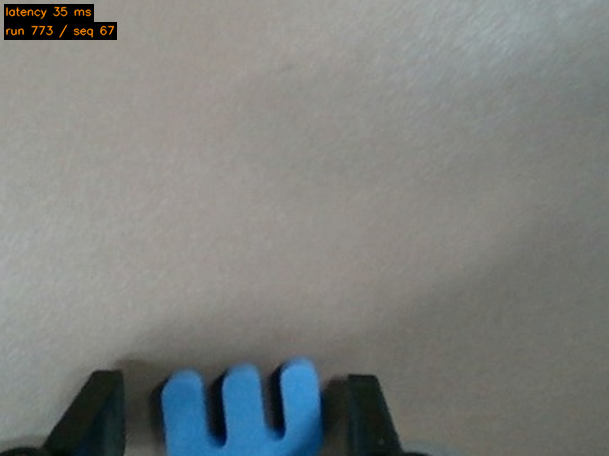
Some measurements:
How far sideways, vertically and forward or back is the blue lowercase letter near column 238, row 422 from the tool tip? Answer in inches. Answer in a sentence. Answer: You'd move 0.1 inches to the right, 0.3 inches up and 0.5 inches back.
